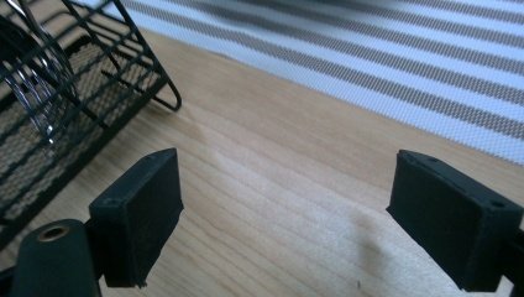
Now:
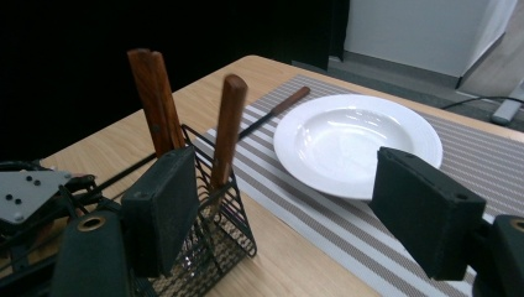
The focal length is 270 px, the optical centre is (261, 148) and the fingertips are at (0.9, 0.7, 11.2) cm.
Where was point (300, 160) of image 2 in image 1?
out of view
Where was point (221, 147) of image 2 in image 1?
out of view
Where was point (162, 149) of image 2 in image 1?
out of view
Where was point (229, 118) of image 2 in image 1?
out of view
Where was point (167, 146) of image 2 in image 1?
out of view
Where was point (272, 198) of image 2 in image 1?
[199, 29]
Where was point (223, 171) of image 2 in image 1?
out of view
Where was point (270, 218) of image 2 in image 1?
[197, 55]
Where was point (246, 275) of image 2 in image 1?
[164, 134]
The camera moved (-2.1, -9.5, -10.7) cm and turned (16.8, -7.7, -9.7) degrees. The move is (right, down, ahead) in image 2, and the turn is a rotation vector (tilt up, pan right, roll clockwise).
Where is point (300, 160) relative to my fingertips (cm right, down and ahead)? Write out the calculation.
Match in image 1: out of view, so can't triangulate
Depth by eye ≈ 34.9 cm
Right of the camera = (x - centre x) · depth / focal length = (300 - 261) · 34.9 / 270 = 5.0 cm
Down from the camera = (y - centre y) · depth / focal length = (160 - 148) · 34.9 / 270 = 1.6 cm
Offset = (right, down, depth) - fingertips = (5.0, 1.6, 34.9) - (0.9, 0.7, 11.2) = (4.1, 0.9, 23.7) cm
Would the fingertips close on that exact spot? no
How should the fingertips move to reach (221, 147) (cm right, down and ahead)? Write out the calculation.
Match in image 1: out of view, so can't triangulate
Depth by eye ≈ 17.2 cm
Right of the camera = (x - centre x) · depth / focal length = (221 - 261) · 17.2 / 270 = -2.5 cm
Down from the camera = (y - centre y) · depth / focal length = (147 - 148) · 17.2 / 270 = -0.1 cm
Offset = (right, down, depth) - fingertips = (-2.5, -0.1, 17.2) - (0.9, 0.7, 11.2) = (-3.4, -0.8, 6.0) cm
Would the fingertips close on that exact spot? no
